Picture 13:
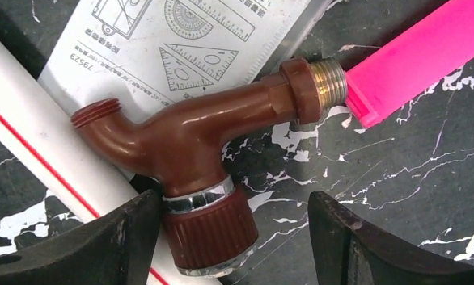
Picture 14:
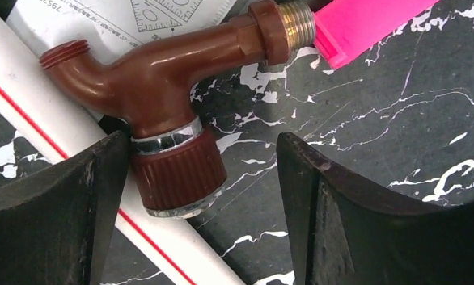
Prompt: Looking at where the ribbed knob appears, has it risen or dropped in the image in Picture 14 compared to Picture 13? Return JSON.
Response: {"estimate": "risen"}

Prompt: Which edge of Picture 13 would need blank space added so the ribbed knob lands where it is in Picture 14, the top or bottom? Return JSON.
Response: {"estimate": "bottom"}

